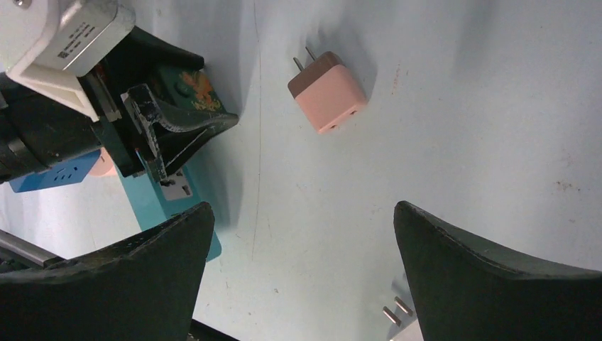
[request] Which is the far one, the surface at (263,202) or the surface at (133,268)?
Options: the surface at (133,268) | the surface at (263,202)
[reply] the surface at (263,202)
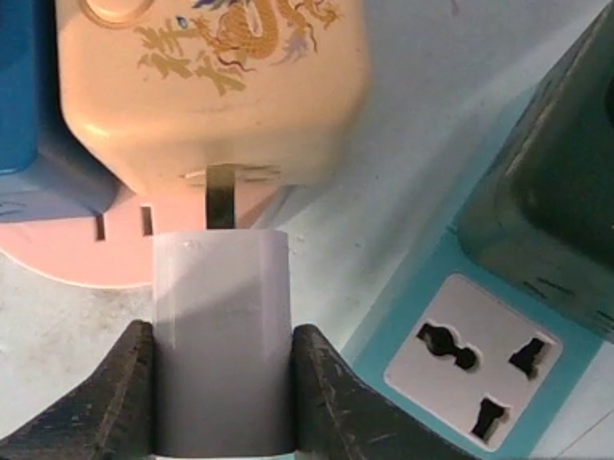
[request] Which is the far one, the surface at (608,353) or the surface at (611,137)?
Options: the surface at (608,353) | the surface at (611,137)
[reply] the surface at (608,353)
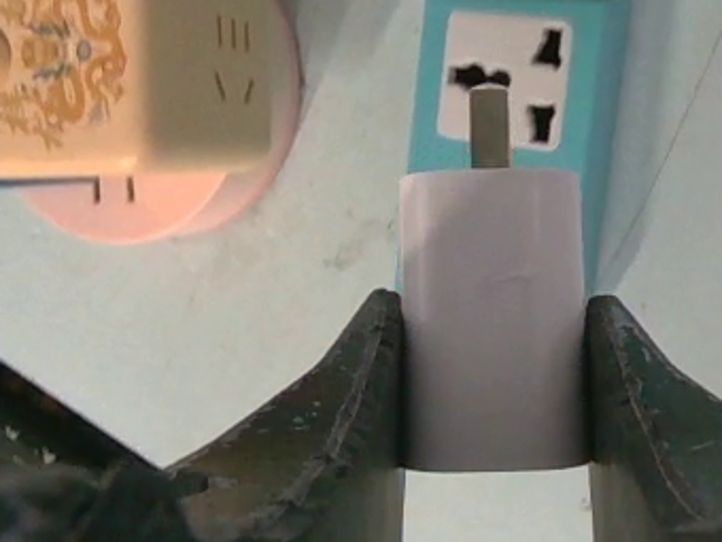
[request] Which is the far one, the surface at (115,330) or the surface at (540,528)?
Options: the surface at (540,528) | the surface at (115,330)
[reply] the surface at (115,330)
